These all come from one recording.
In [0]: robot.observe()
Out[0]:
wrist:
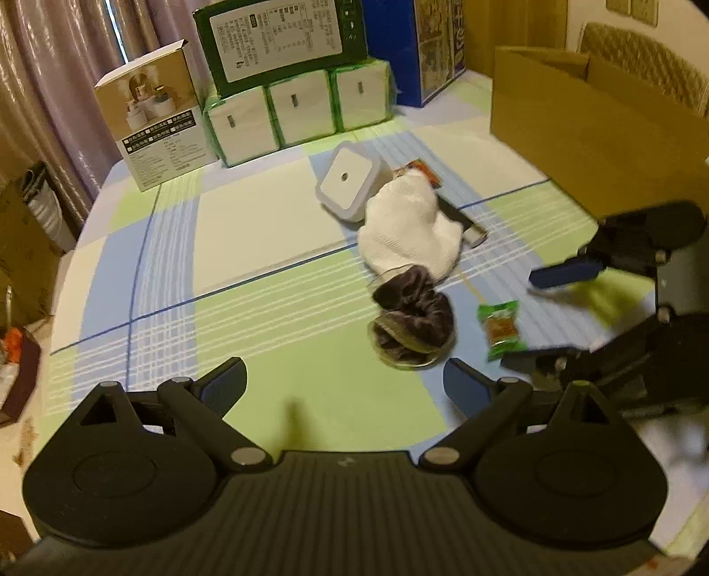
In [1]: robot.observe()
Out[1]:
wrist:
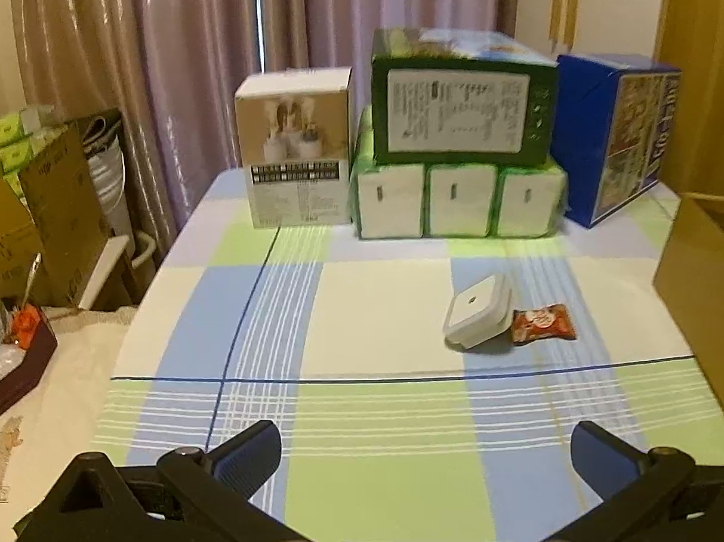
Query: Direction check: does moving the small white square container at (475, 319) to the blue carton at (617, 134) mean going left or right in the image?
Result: Right.
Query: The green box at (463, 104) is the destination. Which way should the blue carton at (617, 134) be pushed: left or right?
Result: Left.
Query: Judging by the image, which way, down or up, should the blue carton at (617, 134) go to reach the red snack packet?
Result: Down.
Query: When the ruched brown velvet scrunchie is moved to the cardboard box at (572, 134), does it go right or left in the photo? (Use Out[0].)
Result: Right.
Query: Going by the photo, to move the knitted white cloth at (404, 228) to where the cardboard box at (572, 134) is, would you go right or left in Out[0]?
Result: Right.
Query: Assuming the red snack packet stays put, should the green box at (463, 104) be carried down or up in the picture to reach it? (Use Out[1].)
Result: Down.
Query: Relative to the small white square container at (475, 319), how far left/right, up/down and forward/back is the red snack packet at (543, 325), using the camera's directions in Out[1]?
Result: Right: 6.9 cm; down: 0.6 cm; forward: 3.6 cm.
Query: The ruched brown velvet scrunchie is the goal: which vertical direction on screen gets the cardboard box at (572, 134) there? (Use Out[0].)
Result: Down.
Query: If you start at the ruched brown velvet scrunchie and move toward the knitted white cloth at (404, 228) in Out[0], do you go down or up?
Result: Up.
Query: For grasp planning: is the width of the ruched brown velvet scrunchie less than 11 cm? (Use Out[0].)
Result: Yep.
